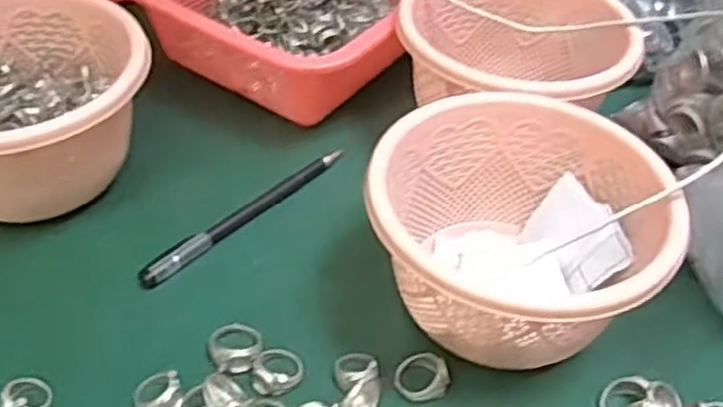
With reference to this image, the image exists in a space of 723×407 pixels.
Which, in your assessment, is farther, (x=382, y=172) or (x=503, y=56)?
(x=503, y=56)

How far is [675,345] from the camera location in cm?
41.4

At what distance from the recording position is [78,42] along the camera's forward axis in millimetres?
495

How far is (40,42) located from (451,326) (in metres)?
0.323

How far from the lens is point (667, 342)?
1.359ft

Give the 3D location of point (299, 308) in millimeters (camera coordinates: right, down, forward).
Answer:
(-34, 57, 426)

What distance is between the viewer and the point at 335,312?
42.4 cm

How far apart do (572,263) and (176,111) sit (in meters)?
0.285

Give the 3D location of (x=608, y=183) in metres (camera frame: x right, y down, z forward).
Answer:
(0.133, -0.011, 0.420)

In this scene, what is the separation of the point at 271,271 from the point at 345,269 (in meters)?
0.042

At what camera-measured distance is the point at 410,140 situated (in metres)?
0.406

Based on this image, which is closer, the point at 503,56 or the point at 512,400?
the point at 512,400

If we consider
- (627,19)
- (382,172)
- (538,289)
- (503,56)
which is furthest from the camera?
(503,56)

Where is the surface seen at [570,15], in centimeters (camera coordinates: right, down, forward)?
(14.1, -12.7, 52.5)

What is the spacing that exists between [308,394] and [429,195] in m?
0.131

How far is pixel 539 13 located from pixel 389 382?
0.288 meters

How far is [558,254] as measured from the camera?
433 millimetres

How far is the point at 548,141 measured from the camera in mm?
434

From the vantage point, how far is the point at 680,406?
0.377 m

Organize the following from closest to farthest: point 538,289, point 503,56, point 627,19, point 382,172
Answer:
point 382,172, point 538,289, point 627,19, point 503,56

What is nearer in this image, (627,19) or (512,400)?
(512,400)

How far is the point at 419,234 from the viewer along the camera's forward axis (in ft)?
1.473

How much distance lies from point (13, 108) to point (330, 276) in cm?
21.7
